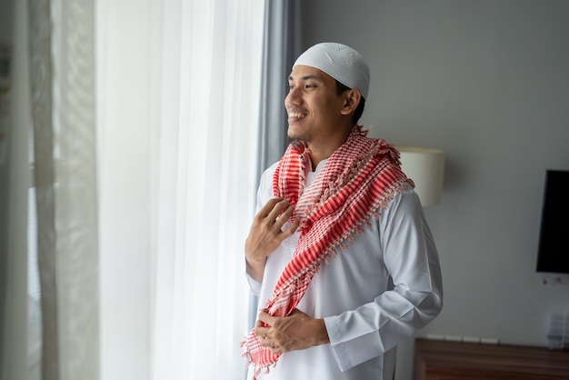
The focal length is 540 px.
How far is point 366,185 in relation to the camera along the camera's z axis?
147 cm

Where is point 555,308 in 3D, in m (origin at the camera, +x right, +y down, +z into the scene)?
(1.54, 0.67, 3.09)

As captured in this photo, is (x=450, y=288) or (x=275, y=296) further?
(x=450, y=288)

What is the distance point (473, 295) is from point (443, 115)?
1.05 m

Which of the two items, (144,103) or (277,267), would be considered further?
(277,267)

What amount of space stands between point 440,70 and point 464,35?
0.76 feet

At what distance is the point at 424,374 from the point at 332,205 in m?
1.64

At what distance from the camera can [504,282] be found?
311cm

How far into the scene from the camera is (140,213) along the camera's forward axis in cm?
99

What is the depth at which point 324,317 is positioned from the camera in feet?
4.70

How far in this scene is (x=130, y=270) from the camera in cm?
97

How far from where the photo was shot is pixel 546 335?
10.1 feet

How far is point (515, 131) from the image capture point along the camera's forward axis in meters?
3.03

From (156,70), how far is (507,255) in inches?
104

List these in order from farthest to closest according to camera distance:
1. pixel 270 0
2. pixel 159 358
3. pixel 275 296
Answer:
pixel 270 0 → pixel 275 296 → pixel 159 358

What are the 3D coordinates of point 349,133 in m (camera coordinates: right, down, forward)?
(0.19, -0.17, 1.60)

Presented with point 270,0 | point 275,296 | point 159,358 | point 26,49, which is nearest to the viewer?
point 26,49

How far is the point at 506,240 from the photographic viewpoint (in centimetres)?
309

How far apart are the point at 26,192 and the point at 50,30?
0.63ft

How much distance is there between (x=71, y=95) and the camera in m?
0.68

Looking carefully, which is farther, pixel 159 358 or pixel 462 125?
pixel 462 125

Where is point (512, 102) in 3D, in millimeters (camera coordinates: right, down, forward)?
(1266, -488, 3023)

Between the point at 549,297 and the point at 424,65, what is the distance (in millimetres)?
1497
